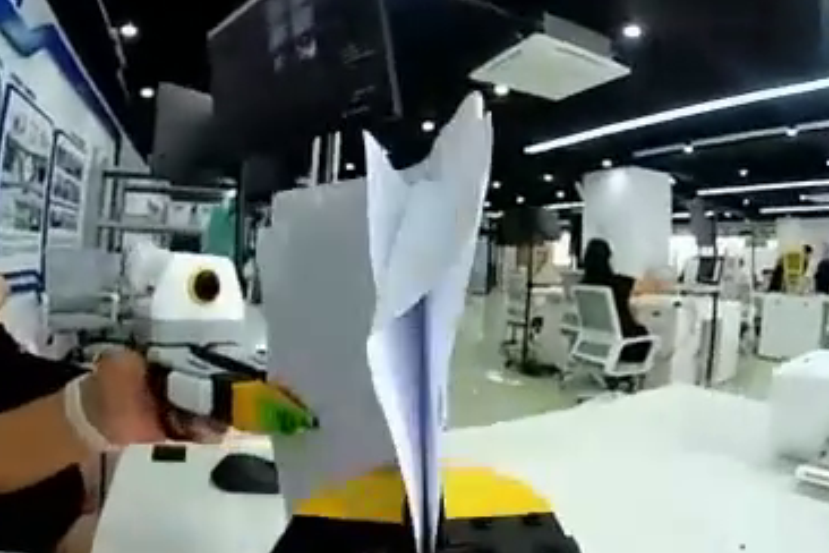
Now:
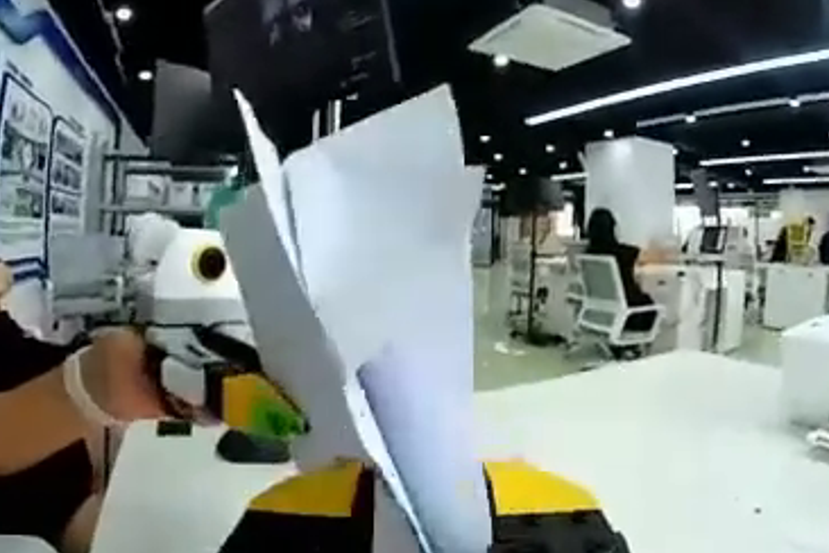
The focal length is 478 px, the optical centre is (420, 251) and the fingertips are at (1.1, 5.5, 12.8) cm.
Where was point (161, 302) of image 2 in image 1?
[159, 323]
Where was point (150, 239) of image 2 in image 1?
[147, 264]
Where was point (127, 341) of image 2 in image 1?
[129, 361]
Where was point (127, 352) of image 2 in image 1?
[129, 371]
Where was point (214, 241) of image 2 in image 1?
[209, 264]
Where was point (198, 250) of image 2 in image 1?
[193, 273]
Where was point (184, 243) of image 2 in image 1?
[180, 268]
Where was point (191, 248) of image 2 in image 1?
[187, 272]
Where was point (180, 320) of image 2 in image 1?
[178, 340]
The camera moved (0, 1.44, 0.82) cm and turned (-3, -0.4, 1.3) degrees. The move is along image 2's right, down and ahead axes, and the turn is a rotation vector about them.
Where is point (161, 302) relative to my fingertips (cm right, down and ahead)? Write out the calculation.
Same point in image 1: (159, 323)
Lens distortion: too large to triangulate
Depth by eye: about 27.0 cm
Right of the camera: about -16.4 cm
Down from the camera: about 3.3 cm
Offset = (right, down, depth) - fingertips = (-16.4, 3.3, 27.0) - (1.1, 5.5, 12.8) = (-17.5, -2.2, 14.2) cm
Between the fingers? no
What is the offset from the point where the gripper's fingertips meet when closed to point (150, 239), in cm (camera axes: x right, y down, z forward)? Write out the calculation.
Same point in image 1: (147, 264)
Lens distortion: too large to triangulate
Depth by eye: about 28.2 cm
Right of the camera: about -18.0 cm
Down from the camera: about -0.8 cm
Offset = (right, down, depth) - fingertips = (-18.0, -0.8, 28.2) - (1.1, 5.5, 12.8) = (-19.1, -6.3, 15.4) cm
Between the fingers? no
